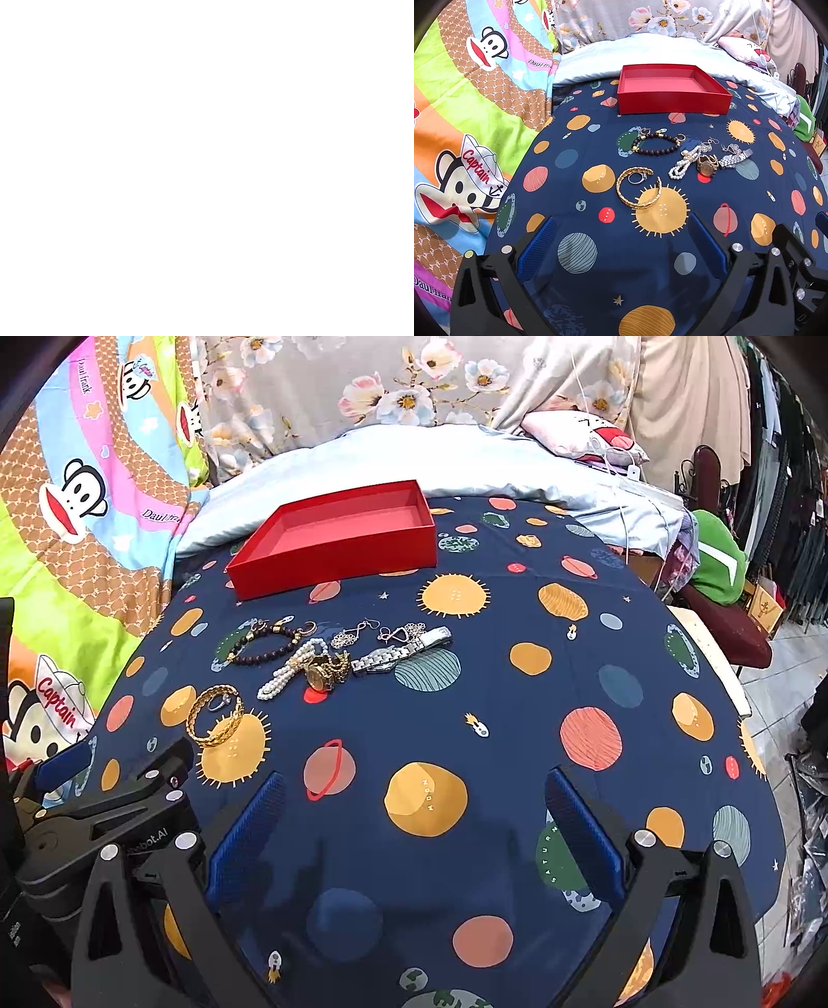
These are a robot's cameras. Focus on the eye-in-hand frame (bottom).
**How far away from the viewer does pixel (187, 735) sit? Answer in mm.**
217 mm, roughly.

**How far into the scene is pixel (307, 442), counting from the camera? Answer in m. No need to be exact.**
0.96 m or so.

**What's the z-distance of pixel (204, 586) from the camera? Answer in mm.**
398 mm or so.

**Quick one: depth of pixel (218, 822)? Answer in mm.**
74 mm or so.

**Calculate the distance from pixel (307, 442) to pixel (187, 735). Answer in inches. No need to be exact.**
About 50 in apart.

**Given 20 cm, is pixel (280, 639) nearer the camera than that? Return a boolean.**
False

